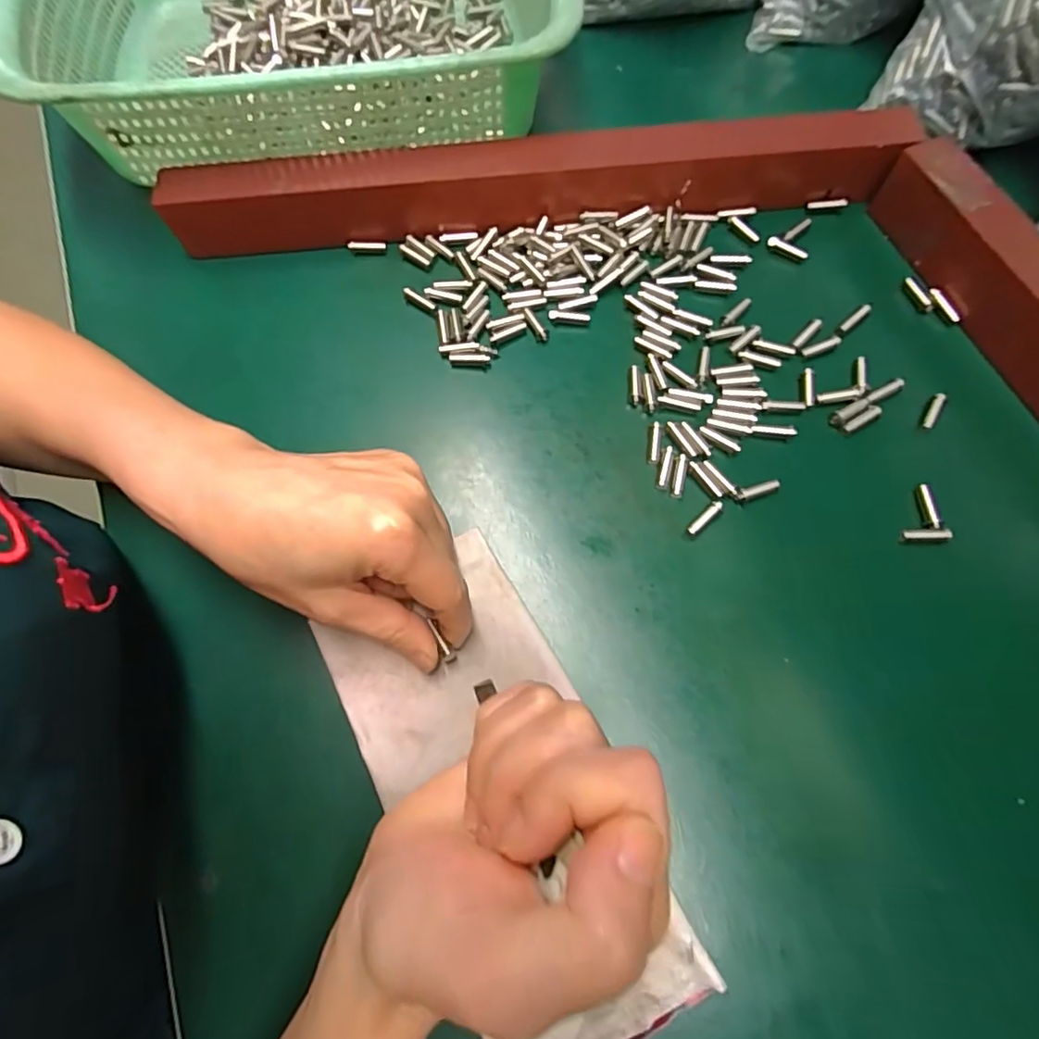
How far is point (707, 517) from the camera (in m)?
0.262
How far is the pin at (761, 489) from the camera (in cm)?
26.6
